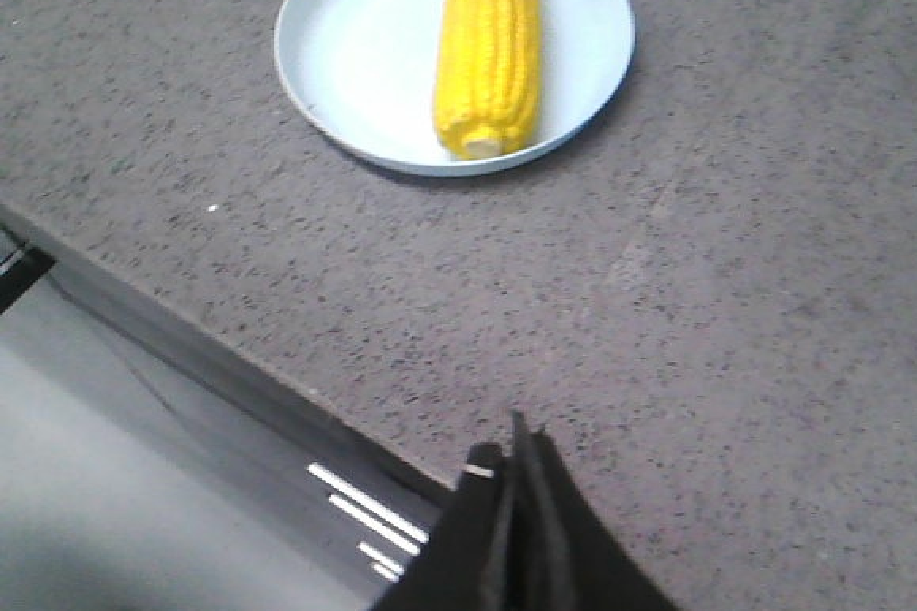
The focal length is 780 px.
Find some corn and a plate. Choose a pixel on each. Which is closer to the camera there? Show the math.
Corn: pixel (491, 37), depth: about 36.4 cm
Plate: pixel (357, 29), depth: about 42.9 cm
Comparison: 36.4 < 42.9
Closer: corn
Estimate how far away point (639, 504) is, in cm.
30.2
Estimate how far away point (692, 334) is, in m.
0.340
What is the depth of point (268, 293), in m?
0.349
